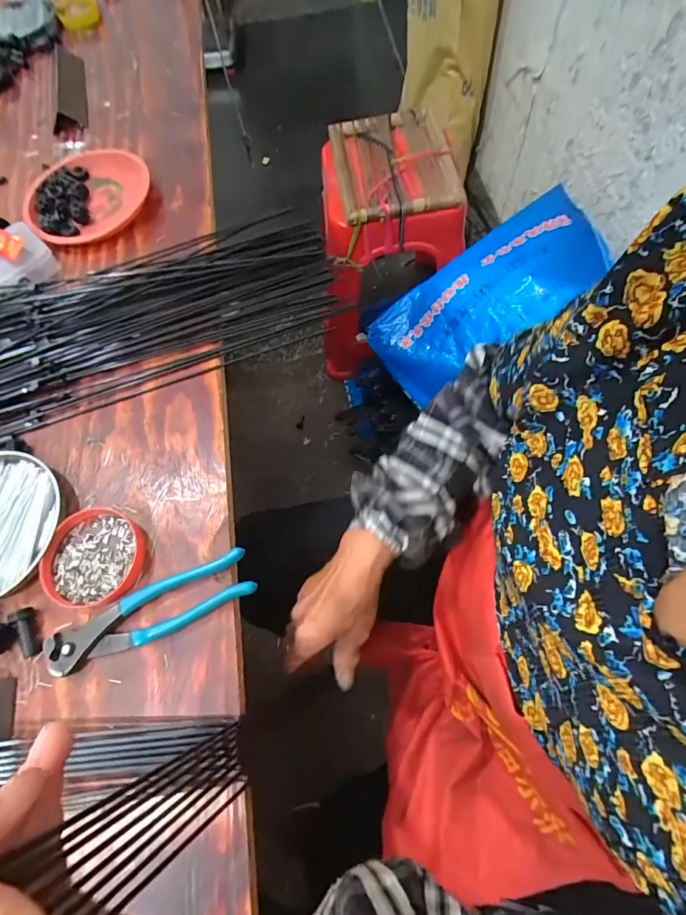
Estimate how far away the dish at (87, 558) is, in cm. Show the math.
Edges: (41, 560), (147, 560)
Actual span across the view ≈ 8.9 cm
Span in the image = 147 - 41 = 106 px
Focal length ≈ 430 px
Distance from the camera = focal length * actual span / span in the image = 430 * 8.9 / 106 = 36.1 cm
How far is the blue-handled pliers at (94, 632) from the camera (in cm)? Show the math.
Edges: (49, 671), (255, 583)
Actual span across the view ≈ 17.9 cm
Span in the image = sqrt((255 - 49)^2 + (671 - 583)^2) = 224 px
Distance from the camera = focal length * actual span / span in the image = 430 * 17.9 / 224 = 34.4 cm
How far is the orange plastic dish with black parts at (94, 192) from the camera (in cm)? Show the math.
Edges: (26, 197), (147, 197)
Actual span across the view ≈ 15.2 cm
Span in the image = 147 - 26 = 121 px
Distance from the camera = focal length * actual span / span in the image = 430 * 15.2 / 121 = 54.0 cm
